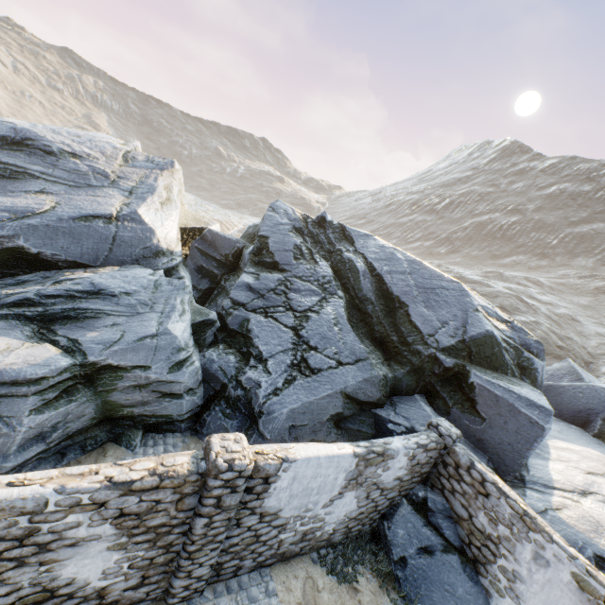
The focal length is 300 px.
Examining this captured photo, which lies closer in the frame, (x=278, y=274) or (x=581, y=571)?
(x=581, y=571)

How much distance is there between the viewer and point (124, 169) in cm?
1434

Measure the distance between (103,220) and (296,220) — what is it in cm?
803

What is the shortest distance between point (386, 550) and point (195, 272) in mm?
13736

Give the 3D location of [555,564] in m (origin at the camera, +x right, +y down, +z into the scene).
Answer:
(4.93, 5.12, 5.90)

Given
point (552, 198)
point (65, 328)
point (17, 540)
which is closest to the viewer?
point (17, 540)

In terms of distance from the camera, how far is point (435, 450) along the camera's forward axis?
7660 mm

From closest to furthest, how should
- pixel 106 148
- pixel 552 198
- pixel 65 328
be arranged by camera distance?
1. pixel 65 328
2. pixel 106 148
3. pixel 552 198

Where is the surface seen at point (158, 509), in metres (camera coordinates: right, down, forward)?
(-2.14, 3.07, 4.48)

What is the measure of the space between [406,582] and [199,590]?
465 centimetres

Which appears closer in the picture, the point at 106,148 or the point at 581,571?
the point at 581,571

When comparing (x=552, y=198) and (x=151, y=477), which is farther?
(x=552, y=198)

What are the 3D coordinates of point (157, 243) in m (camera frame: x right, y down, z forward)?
(-5.82, -2.37, 12.12)

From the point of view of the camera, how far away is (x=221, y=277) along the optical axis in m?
15.4

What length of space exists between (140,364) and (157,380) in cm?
61

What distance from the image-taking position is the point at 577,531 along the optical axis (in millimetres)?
7242

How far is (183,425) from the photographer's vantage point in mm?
8891

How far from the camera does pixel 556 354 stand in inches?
965

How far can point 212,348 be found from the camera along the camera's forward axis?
10297 millimetres

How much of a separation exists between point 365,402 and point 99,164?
50.2ft

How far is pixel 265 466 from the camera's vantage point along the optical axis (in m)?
5.14

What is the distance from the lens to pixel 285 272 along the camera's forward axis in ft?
40.5

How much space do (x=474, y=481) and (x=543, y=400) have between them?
4.68 metres
